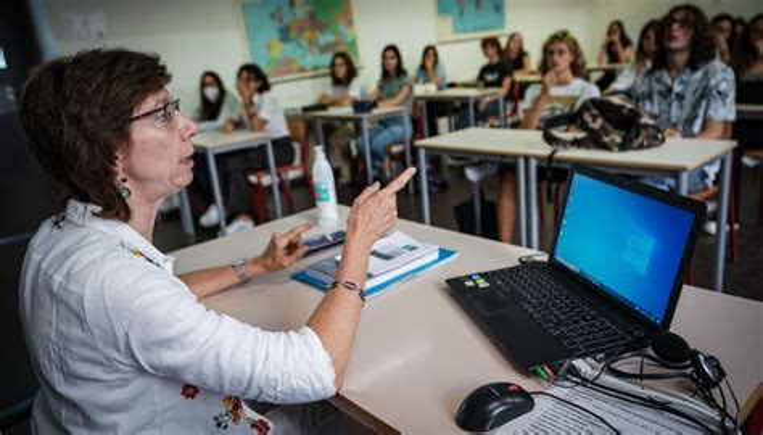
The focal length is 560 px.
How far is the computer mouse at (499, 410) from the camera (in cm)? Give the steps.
Opposite edges: (456, 425), (526, 390)
Physical size across the view ~ 11.0 cm
Size in pixels = sqrt((526 - 456)**2 + (425 - 390)**2) = 78 px
Distance from the camera = focal length * physical size / size in pixels = 560 * 11.0 / 78 = 79.0 cm
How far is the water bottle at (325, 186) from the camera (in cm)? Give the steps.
Opposite edges: (319, 144), (328, 227)
Physical size across the view ~ 26.7 cm
Size in pixels = sqrt((328 - 319)**2 + (227 - 144)**2) = 83 px
Distance from the camera = focal length * physical size / size in pixels = 560 * 26.7 / 83 = 180.1 cm
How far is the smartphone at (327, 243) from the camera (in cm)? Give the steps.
Opposite edges: (305, 245), (345, 233)
Physical size across the view ~ 12.1 cm
Size in pixels = sqrt((345 - 305)**2 + (245 - 233)**2) = 42 px
Distance from the camera = focal length * physical size / size in pixels = 560 * 12.1 / 42 = 161.3 cm
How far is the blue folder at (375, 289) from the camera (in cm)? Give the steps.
Opposite edges: (291, 276), (447, 261)
Physical size across the view ~ 37.8 cm
Size in pixels = sqrt((447 - 291)**2 + (276 - 261)**2) = 157 px
Distance from the camera = focal length * physical size / size in pixels = 560 * 37.8 / 157 = 134.8 cm
